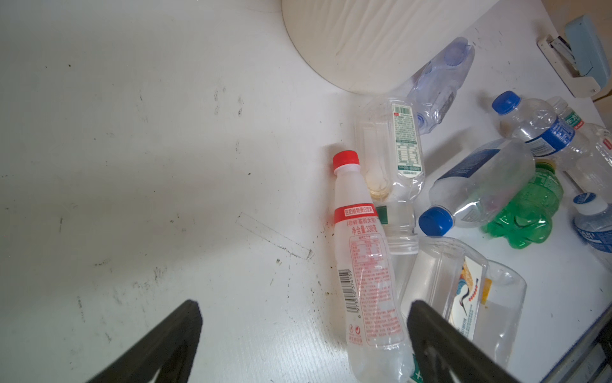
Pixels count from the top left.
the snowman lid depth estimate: Not visible
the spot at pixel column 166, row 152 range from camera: 21.2 cm
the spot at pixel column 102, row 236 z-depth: 18.4 cm
